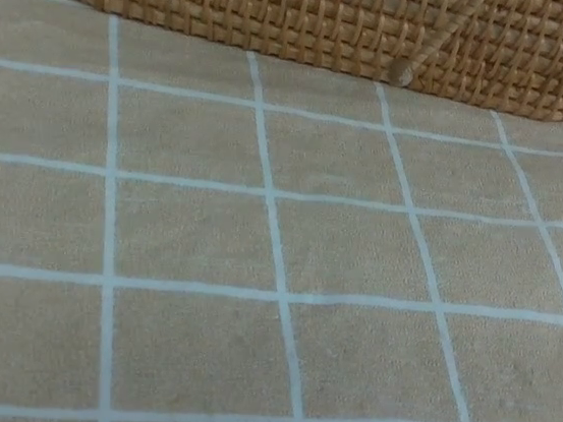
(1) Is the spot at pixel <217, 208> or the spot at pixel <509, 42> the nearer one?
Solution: The spot at pixel <217, 208>
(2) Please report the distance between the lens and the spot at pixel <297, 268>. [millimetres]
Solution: Around 265 millimetres
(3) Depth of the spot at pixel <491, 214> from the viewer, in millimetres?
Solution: Around 308 millimetres
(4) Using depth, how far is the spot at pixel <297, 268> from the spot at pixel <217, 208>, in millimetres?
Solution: Around 30 millimetres
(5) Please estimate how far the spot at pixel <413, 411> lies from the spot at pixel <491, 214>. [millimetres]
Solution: Around 92 millimetres
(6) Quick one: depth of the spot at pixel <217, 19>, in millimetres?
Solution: Around 309 millimetres
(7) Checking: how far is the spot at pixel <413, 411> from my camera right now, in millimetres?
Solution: Around 242 millimetres
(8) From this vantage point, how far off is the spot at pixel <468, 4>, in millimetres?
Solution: Around 301 millimetres
